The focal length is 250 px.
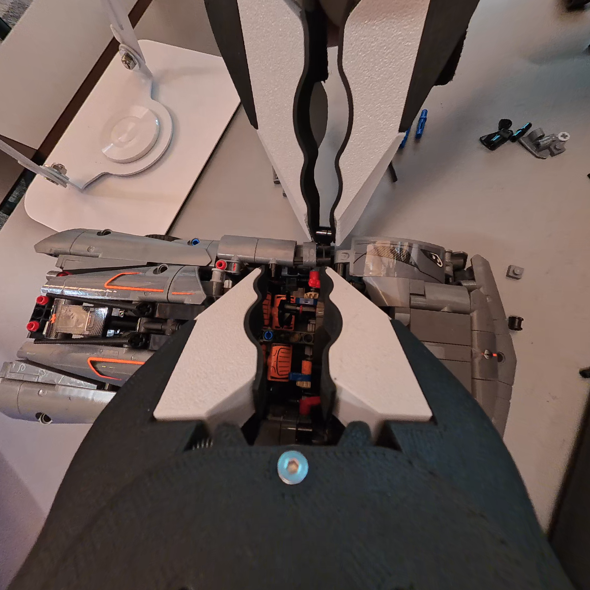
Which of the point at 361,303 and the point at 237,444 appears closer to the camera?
the point at 237,444

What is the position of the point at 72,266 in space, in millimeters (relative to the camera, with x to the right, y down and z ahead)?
(-134, -17, 149)

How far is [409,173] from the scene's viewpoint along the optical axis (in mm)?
200

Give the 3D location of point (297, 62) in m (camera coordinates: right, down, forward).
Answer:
(0.001, -0.087, 0.093)

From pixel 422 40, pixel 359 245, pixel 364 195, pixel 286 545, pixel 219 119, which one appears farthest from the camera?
pixel 219 119

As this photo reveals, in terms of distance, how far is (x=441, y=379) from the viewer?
0.071 metres

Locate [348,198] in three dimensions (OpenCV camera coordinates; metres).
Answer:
(0.025, -0.046, 0.118)

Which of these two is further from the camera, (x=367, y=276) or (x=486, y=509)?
(x=367, y=276)

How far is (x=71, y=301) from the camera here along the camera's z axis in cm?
14.6

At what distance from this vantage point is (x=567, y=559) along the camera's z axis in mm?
132

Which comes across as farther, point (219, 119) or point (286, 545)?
point (219, 119)

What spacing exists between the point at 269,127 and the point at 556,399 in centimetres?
22.9

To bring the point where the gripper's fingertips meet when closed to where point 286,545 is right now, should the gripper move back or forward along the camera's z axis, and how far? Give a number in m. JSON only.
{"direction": "back", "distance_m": 0.112}

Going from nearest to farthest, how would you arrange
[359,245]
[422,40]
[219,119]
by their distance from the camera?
[422,40]
[359,245]
[219,119]

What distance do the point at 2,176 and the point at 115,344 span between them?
0.972ft

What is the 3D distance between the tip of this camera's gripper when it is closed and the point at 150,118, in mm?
223

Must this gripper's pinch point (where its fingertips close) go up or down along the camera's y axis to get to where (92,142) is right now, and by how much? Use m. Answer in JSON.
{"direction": "up", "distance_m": 0.138}

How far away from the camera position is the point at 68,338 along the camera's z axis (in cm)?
14.3

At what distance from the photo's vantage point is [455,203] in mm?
190

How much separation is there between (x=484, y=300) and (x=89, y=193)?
333mm

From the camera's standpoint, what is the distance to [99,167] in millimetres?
238

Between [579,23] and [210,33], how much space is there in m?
0.334

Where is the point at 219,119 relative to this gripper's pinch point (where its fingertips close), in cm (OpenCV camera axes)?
(-7.2, -15.1, 8.3)

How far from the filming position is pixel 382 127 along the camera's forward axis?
0.096 metres

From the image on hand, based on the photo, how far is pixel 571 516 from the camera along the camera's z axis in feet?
0.449

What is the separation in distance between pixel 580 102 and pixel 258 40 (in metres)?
0.260

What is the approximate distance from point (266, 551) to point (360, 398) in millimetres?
37
